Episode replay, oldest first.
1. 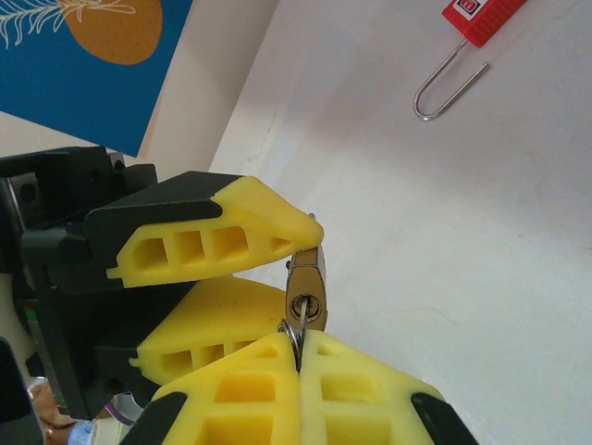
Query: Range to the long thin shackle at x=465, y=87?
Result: 25.6cm.
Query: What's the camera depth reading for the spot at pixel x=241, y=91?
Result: 72.4cm.
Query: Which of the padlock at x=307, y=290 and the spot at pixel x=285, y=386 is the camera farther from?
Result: The padlock at x=307, y=290.
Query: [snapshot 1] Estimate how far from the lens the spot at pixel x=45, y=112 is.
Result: 61.4cm.
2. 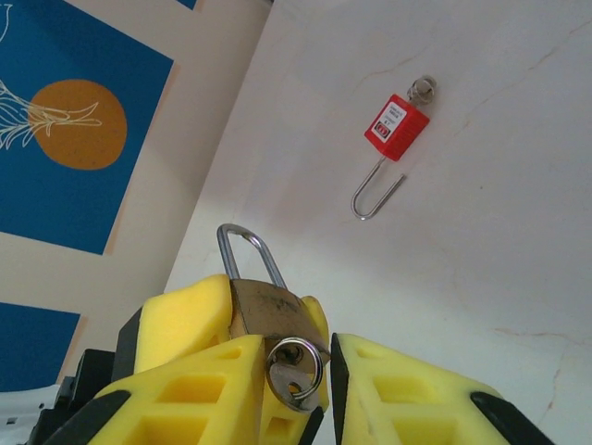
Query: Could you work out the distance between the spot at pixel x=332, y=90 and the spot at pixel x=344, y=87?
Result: 2.5cm.
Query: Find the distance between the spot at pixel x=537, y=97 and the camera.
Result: 23.5cm.
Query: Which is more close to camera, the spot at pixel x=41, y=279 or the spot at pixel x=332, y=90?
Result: The spot at pixel x=332, y=90.
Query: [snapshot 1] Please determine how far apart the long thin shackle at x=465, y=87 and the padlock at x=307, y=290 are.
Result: 22.0cm.
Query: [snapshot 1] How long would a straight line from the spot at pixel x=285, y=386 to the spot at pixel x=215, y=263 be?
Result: 5.3cm.
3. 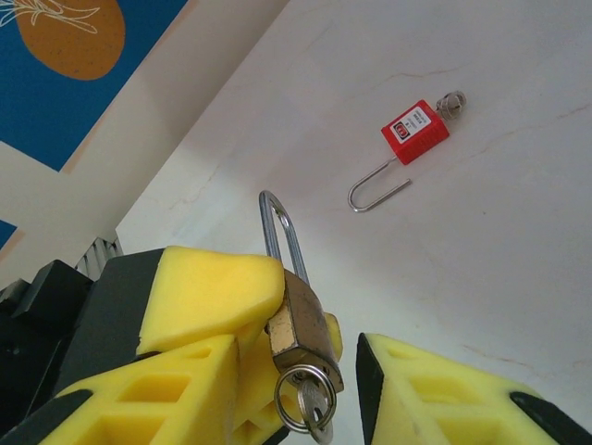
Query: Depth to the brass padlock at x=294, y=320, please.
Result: 9.0cm.
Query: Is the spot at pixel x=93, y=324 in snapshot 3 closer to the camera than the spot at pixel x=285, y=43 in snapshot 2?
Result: Yes.
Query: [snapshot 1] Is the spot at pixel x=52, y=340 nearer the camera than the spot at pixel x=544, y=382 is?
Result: Yes.
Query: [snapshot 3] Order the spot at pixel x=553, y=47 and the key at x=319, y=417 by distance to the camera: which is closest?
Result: The key at x=319, y=417.
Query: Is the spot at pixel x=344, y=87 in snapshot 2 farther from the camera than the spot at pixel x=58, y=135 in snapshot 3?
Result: No.
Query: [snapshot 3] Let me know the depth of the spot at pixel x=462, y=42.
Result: 35.1cm.
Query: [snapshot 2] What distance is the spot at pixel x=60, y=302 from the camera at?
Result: 68.6cm.
